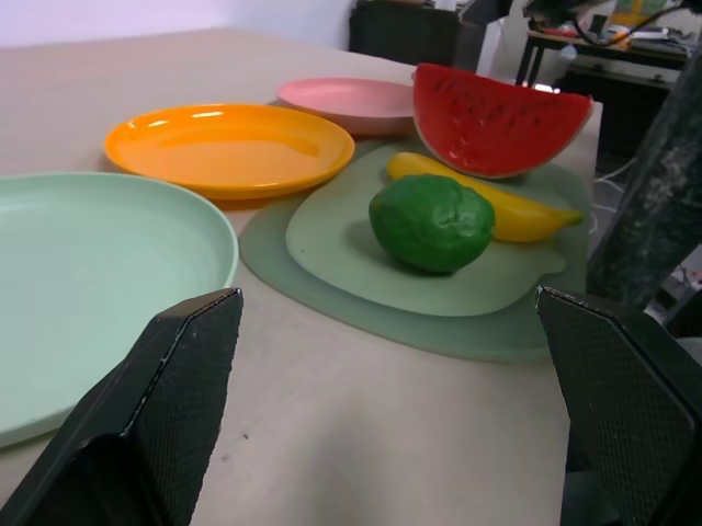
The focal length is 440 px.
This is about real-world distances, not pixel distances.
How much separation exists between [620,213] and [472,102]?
0.661 metres

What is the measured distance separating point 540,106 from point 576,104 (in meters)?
0.026

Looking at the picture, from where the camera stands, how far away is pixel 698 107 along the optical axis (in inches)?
26.99

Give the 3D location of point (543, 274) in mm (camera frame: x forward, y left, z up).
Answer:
(259, -116, -5)

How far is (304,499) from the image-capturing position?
5.60 inches

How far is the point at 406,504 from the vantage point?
0.145 meters

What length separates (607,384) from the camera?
0.240 feet

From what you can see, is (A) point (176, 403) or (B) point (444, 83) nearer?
(A) point (176, 403)

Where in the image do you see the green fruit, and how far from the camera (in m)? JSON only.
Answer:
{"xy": [430, 221], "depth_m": 0.221}

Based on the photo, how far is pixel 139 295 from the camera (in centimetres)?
20.9

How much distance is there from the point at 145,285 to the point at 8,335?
2.32 inches

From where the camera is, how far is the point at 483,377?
19.4cm

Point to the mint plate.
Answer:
[87, 286]

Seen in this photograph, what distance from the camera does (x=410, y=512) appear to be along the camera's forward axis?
143 mm

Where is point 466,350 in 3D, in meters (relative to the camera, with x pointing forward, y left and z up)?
(0.204, -0.054, -0.040)

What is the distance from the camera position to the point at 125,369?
0.065m

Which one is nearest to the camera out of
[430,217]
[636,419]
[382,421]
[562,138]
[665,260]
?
[636,419]

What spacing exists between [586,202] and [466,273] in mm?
181

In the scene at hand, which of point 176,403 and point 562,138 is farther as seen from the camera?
point 562,138
